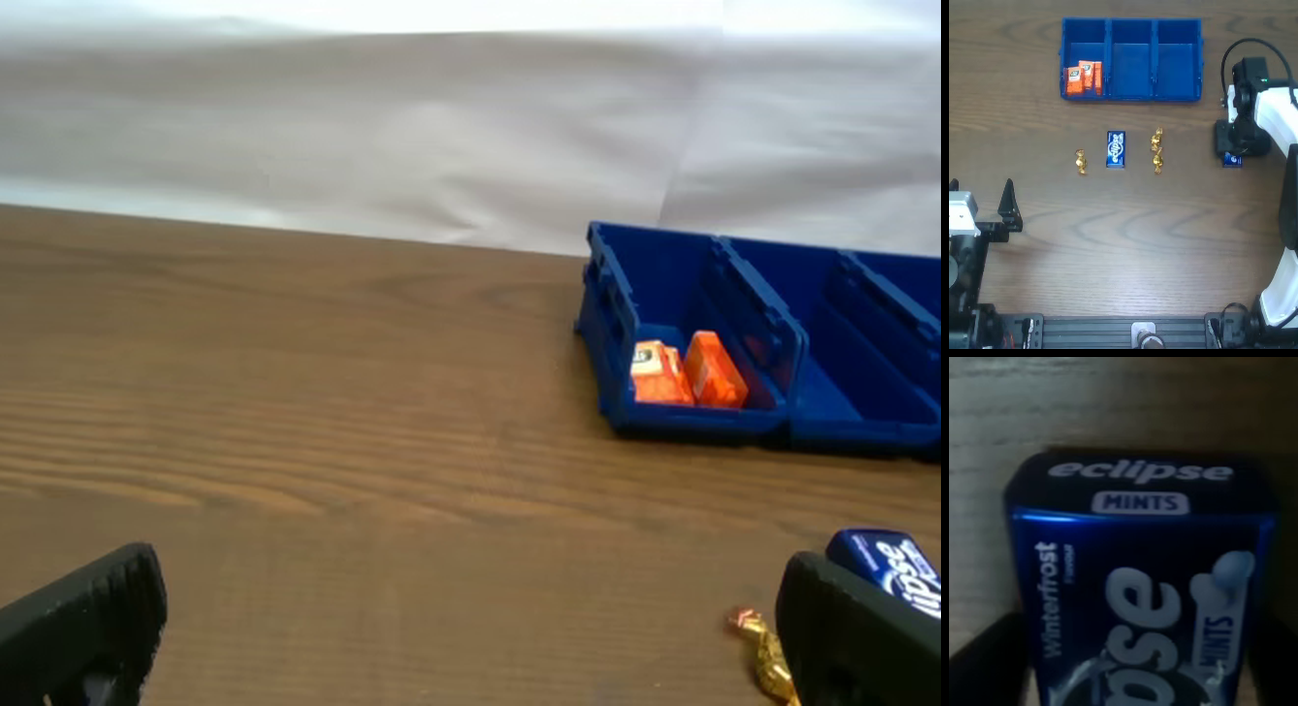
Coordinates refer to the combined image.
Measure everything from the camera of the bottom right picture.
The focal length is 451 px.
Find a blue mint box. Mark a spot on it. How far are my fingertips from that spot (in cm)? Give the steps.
Where the fingertips would meet: pixel (1148, 614), depth ≈ 9.9 cm
Blue mint box: pixel (1143, 584), depth ≈ 6.6 cm
Forward = object depth − fingertip depth = 6.6 − 9.9 = -3.3 cm
Right of the fingertips ≈ -0.1 cm
Down from the fingertips ≈ -1.5 cm
Straight-line distance = √(forward² + right² + down²) = √((-3.3)² + (-0.1)² + (-1.5)²) = 3.6 cm
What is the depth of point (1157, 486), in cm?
6.9
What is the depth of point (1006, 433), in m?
0.08
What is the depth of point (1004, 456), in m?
0.08
